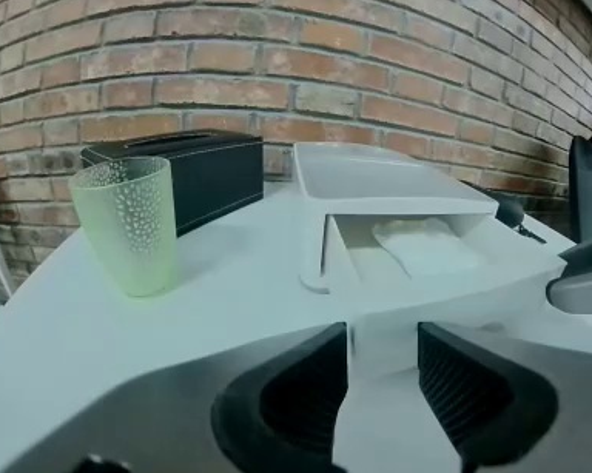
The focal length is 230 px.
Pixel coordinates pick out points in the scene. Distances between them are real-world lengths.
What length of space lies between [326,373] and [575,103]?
0.986 m

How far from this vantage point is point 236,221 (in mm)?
307

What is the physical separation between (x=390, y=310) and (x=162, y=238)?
0.186 meters

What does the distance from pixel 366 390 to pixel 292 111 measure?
407 millimetres

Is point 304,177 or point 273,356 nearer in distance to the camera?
point 273,356

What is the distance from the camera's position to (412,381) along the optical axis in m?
0.117

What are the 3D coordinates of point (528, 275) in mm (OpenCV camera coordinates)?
(131, 28, 91)

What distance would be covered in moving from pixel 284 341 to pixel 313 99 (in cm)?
39.8

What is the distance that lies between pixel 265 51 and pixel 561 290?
1.595 feet

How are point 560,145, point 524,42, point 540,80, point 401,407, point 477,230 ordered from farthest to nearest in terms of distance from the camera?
point 560,145 → point 540,80 → point 524,42 → point 477,230 → point 401,407

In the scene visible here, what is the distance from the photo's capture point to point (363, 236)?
192mm

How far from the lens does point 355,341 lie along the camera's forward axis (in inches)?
4.11

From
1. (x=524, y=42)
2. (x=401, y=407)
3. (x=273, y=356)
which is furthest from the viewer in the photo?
(x=524, y=42)

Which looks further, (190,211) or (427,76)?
(427,76)

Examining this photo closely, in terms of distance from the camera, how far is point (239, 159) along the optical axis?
0.996ft

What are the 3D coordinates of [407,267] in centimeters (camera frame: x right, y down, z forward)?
(8.1, 2.5, 15.8)

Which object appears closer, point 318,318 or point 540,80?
point 318,318

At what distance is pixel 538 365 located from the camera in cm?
3.7

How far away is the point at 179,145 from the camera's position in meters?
0.251

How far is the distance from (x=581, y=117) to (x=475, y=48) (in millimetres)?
578

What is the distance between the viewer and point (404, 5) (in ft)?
0.886

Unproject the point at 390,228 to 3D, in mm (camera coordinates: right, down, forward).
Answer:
(83, -6, 194)

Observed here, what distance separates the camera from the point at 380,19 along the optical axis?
29.0cm
